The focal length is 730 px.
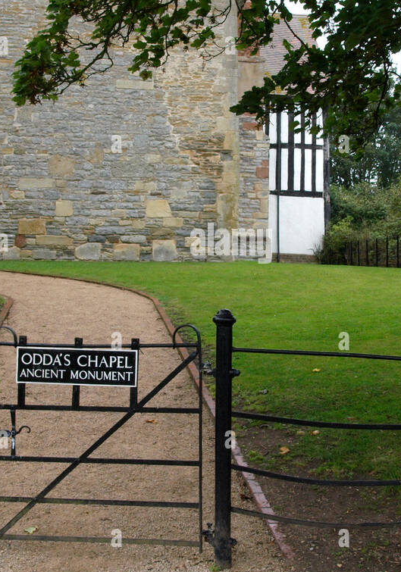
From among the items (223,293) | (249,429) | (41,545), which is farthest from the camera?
(223,293)

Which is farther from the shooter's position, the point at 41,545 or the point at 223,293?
the point at 223,293

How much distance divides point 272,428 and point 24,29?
17327mm

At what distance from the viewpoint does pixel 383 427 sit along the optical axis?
4.08 meters

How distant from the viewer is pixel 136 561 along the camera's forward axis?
4515 mm

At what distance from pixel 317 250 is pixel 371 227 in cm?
569

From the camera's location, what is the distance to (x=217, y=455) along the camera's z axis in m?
4.39

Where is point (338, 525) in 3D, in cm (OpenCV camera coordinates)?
(79, 137, 414)

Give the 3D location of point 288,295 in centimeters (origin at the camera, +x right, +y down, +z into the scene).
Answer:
(161, 18, 1317)

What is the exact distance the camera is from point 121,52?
21.6 m

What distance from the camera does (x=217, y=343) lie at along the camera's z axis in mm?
4285

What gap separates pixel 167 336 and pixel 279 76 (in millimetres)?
4110

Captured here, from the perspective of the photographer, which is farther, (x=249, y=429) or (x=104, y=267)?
(x=104, y=267)

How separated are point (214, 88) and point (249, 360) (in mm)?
14677

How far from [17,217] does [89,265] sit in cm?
325

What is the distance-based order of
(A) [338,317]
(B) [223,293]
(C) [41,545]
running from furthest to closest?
(B) [223,293] → (A) [338,317] → (C) [41,545]

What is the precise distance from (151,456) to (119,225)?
15.8 m

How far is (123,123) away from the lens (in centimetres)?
2148

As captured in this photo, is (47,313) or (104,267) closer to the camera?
(47,313)

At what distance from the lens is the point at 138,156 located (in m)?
21.6

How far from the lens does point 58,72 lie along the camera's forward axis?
7489 millimetres

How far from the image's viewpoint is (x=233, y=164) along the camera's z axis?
22.1 meters

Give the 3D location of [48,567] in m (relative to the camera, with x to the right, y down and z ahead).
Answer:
(-0.91, 1.70, 4.43)
